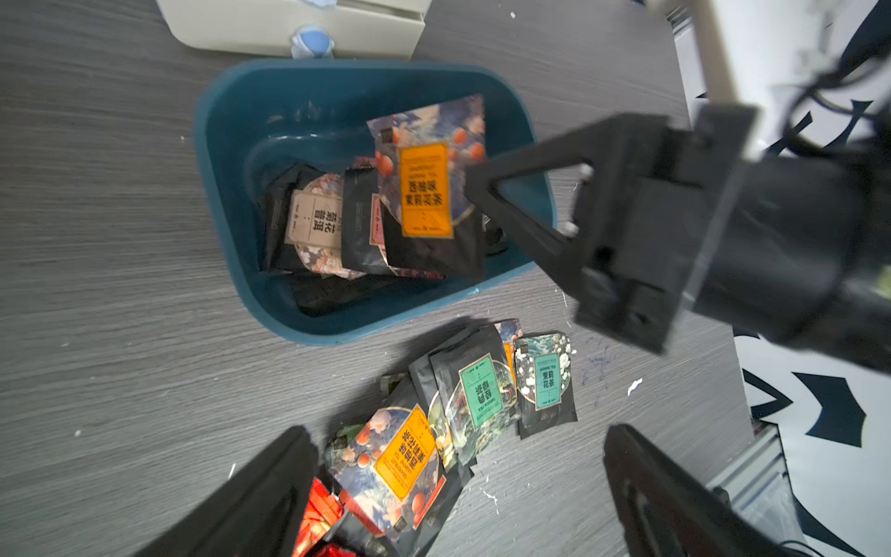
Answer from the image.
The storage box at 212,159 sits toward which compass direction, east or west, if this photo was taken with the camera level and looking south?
east

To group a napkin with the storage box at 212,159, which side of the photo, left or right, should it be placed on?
left

